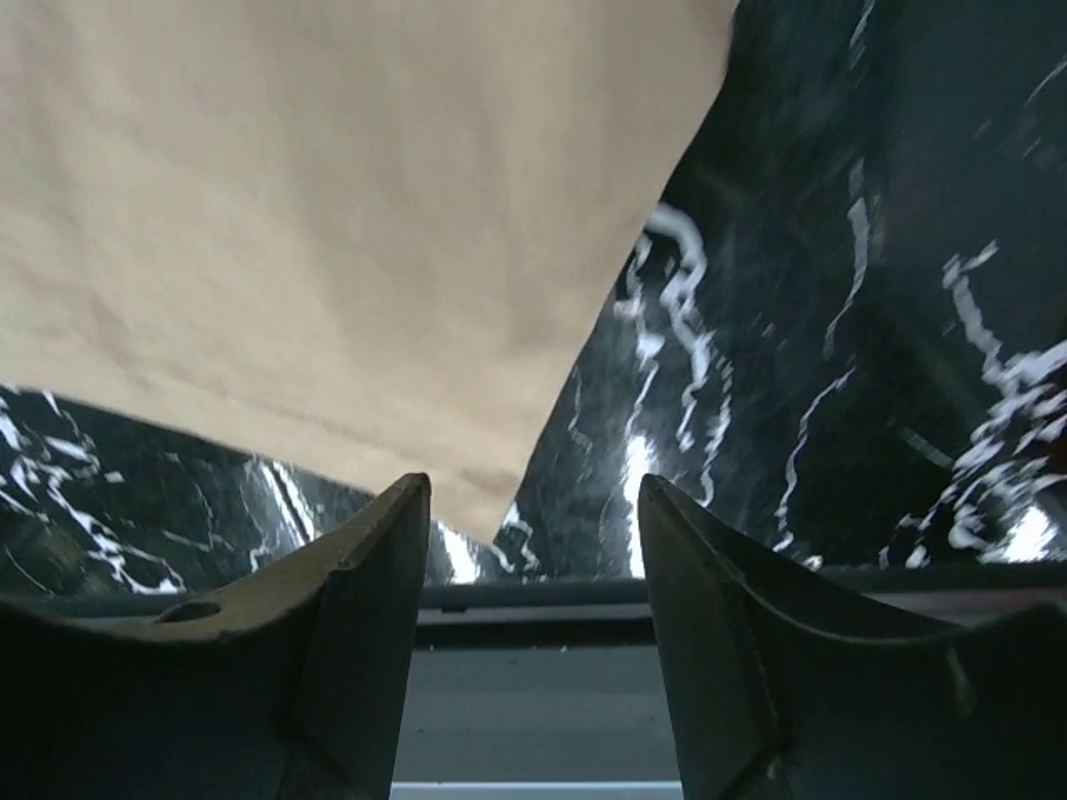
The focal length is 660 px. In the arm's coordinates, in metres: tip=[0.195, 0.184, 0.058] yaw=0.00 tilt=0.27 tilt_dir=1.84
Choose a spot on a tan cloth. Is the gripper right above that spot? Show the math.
Tan cloth: at (320, 234)
Where the gripper would land: (547, 371)
Gap right in the picture ≈ -0.059 m
Gap up in the picture ≈ 0.042 m
Picture right, in the arm's axes = (cos(yaw), sin(yaw)) = (cos(0.00), sin(0.00)) = (1.000, 0.000)
Picture up, in the arm's axes = (-sin(yaw), cos(yaw)) = (0.000, 1.000)
Move = gap right × picture right + gap up × picture up = -0.059 × (1.000, 0.000) + 0.042 × (0.000, 1.000) = (-0.059, 0.042) m
Goal = tip + move = (0.195, 0.184) + (-0.059, 0.042) = (0.136, 0.226) m
Distance to move = √((-0.059)² + 0.042²) = 0.072 m
Lined up (within 0.02 m)? 0.072 ≥ 0.02, so no
